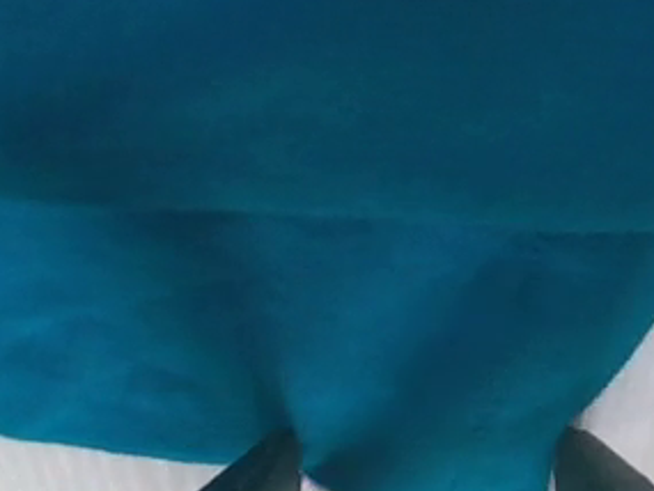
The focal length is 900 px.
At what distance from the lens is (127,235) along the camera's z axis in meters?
0.12

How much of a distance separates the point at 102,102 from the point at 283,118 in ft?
0.07

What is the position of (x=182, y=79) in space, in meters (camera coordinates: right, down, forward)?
(-0.016, -0.018, 0.107)

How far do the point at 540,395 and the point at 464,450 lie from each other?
0.02 metres

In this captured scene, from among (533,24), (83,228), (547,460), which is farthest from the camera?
(547,460)

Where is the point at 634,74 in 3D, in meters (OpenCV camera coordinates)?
(0.035, -0.020, 0.102)

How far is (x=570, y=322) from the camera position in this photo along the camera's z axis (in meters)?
0.12

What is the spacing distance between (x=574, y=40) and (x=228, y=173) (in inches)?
1.72

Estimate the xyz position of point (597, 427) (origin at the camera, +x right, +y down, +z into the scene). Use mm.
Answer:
(44, 30, 140)

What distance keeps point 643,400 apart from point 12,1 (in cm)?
10.2

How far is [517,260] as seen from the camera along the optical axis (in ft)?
0.39

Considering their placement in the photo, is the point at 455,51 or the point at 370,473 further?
the point at 370,473

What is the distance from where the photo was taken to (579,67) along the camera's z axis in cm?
10.2

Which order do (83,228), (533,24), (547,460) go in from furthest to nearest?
(547,460), (83,228), (533,24)

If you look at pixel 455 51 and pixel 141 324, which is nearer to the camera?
pixel 455 51

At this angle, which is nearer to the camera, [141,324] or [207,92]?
[207,92]

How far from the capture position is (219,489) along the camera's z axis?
11.4 centimetres

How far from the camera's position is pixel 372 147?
108mm

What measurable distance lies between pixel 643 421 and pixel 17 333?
9.7cm

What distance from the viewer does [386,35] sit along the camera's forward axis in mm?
102

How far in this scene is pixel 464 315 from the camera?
0.13 metres

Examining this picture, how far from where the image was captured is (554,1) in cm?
9.8

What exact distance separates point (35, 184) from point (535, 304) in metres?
0.07
